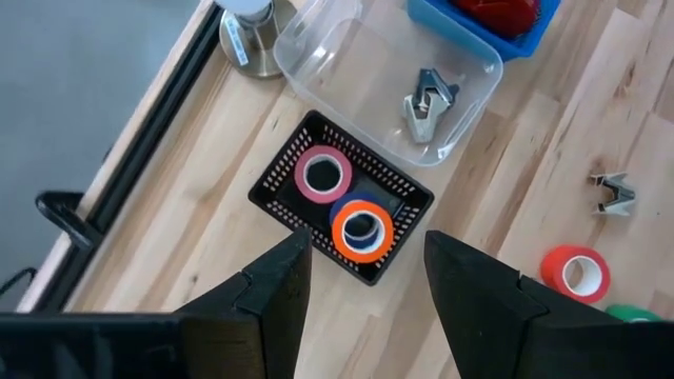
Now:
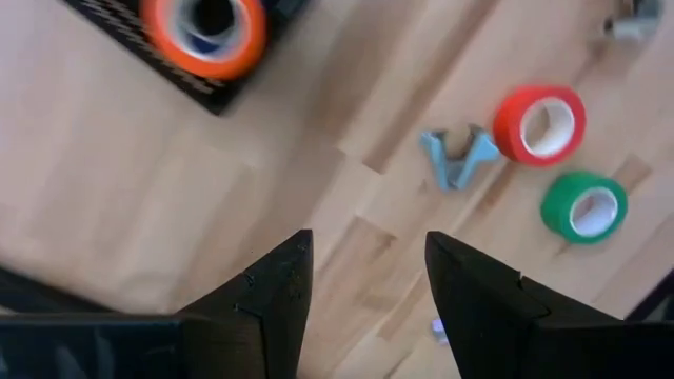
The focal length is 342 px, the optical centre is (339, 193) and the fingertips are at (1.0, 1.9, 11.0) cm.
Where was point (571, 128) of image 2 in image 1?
[600, 275]
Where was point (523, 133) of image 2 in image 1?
[564, 278]
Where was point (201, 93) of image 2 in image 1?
[355, 270]
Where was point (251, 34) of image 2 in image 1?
[384, 236]
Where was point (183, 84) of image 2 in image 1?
[346, 267]
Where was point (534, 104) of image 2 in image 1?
[567, 260]
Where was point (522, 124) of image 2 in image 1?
[562, 273]
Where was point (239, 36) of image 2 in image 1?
[377, 237]
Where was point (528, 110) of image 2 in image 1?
[563, 263]
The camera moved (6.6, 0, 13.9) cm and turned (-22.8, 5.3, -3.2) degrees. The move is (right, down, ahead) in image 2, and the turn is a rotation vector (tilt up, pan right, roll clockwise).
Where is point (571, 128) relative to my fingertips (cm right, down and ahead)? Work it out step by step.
In image 1: (600, 275)
Lens distortion: small, but the shift is too small to rely on once the turn is undone
Depth ≈ 26.0 cm
Right of the camera ≈ 17.8 cm
Down from the camera ≈ -4.9 cm
From the fingertips = (right, down, depth) − fingertips = (17.8, -4.9, 26.0) − (1.0, 1.9, 11.0) = (16.8, -6.8, 15.0) cm
Would the fingertips close on that exact spot? no
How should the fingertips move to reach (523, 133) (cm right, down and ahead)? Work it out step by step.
In image 1: (564, 278)
Lens distortion: small, but the shift is too small to rely on once the turn is undone
Depth ≈ 25.9 cm
Right of the camera ≈ 14.1 cm
Down from the camera ≈ -4.6 cm
From the fingertips = (right, down, depth) − fingertips = (14.1, -4.6, 25.9) − (1.0, 1.9, 11.0) = (13.1, -6.5, 14.9) cm
Would the fingertips close on that exact spot? no
